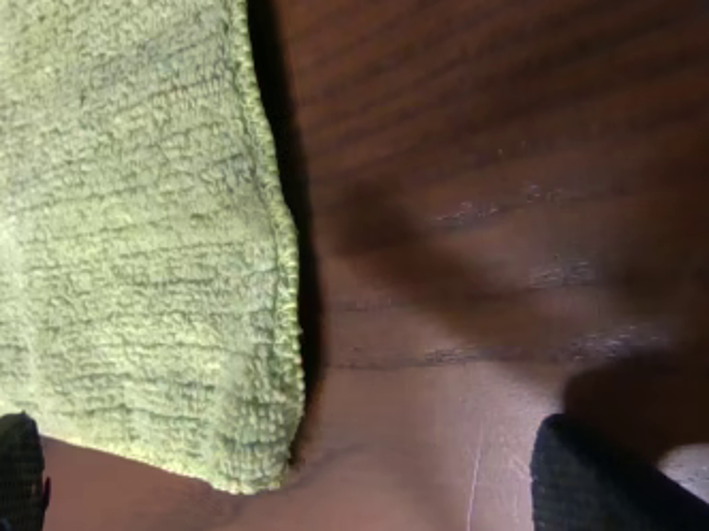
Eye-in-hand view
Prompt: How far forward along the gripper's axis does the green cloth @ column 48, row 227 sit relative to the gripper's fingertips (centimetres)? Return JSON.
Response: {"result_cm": 8.2}

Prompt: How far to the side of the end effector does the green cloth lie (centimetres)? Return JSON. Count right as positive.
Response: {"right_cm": -5.8}

